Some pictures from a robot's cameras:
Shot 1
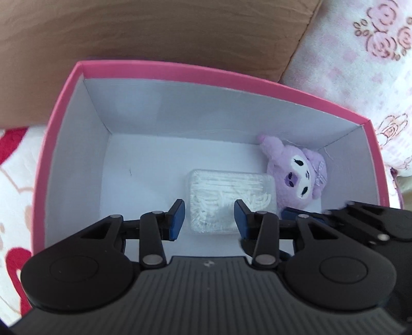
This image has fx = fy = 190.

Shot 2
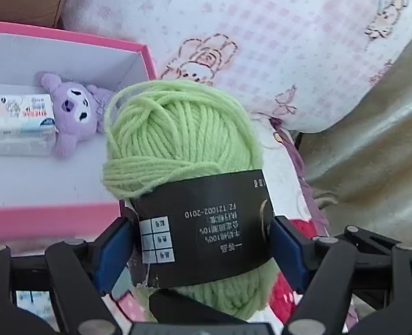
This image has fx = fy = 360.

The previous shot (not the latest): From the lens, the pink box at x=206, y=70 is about 4.6 inches away.
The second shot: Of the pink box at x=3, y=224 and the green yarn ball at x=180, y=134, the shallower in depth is the green yarn ball.
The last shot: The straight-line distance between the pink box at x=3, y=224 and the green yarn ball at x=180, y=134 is 8.7 inches.
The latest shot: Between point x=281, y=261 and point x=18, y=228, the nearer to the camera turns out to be point x=281, y=261.
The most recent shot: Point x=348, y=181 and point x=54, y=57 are 32.8 inches apart.
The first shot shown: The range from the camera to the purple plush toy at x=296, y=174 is 7.5 inches.
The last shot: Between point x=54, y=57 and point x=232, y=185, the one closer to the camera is point x=232, y=185.
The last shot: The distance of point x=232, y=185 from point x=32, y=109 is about 11.9 inches.
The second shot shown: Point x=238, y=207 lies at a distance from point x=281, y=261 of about 1.1 inches.
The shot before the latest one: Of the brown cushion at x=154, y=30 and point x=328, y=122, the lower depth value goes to the brown cushion at x=154, y=30.
